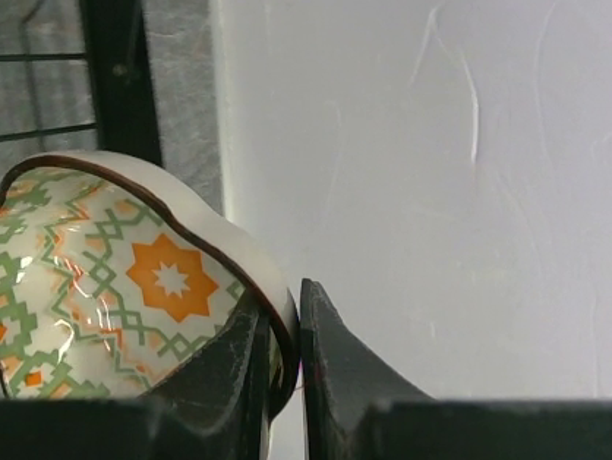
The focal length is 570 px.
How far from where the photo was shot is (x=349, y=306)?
43.7 cm

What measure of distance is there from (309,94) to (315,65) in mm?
22

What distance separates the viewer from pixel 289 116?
0.434 meters

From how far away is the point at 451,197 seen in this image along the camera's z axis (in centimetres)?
37.1

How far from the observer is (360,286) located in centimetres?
42.7

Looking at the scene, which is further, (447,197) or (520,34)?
(447,197)

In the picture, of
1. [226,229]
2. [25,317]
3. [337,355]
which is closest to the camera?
[337,355]

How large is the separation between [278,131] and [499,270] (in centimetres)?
19.3

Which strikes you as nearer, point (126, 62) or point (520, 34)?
point (126, 62)

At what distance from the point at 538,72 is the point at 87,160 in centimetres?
28.0

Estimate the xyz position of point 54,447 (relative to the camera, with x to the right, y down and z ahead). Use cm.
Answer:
(-1.4, 1.2, 3.2)

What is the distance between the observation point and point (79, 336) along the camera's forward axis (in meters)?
0.171

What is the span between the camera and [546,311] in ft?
1.150

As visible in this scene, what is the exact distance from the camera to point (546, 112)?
32.7cm

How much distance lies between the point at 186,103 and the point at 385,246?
169 mm

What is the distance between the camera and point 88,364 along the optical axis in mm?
172

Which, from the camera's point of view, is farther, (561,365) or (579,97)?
(561,365)

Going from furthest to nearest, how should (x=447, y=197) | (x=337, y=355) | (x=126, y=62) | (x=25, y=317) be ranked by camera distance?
(x=447, y=197) → (x=126, y=62) → (x=25, y=317) → (x=337, y=355)

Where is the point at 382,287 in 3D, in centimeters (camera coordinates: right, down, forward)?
(5.5, 4.1, 41.6)

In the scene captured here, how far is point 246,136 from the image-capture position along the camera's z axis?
1.509 feet

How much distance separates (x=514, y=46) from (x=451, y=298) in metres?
0.164

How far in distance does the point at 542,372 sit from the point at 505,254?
7.7 cm

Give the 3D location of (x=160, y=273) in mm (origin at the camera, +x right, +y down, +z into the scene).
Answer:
(-42, 12, 165)
